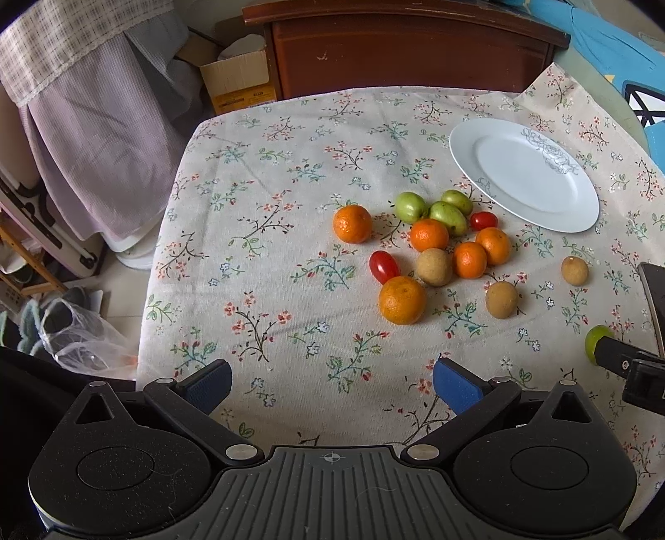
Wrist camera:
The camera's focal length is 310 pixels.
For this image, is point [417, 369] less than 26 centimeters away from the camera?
yes

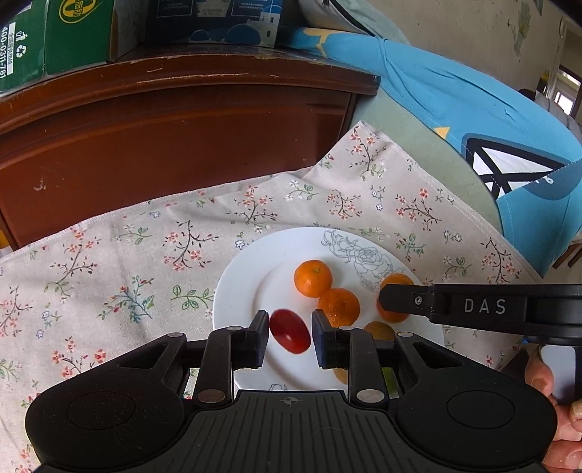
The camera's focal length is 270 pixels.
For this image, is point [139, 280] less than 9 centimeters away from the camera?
no

